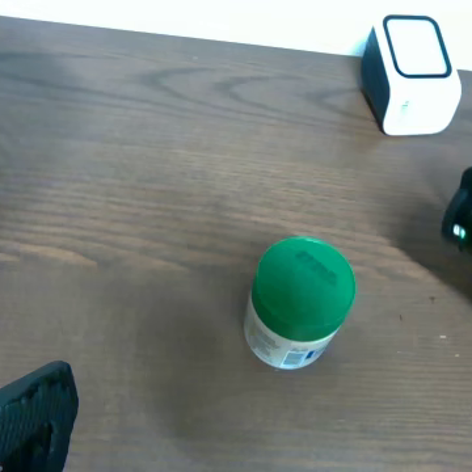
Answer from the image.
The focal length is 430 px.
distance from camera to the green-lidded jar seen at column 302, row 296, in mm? Close to 265 millimetres.
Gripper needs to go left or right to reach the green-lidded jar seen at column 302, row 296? Going by the photo, right.
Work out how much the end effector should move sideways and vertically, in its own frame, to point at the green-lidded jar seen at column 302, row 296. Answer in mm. It's 17 millimetres right and 78 millimetres down in the gripper's frame.
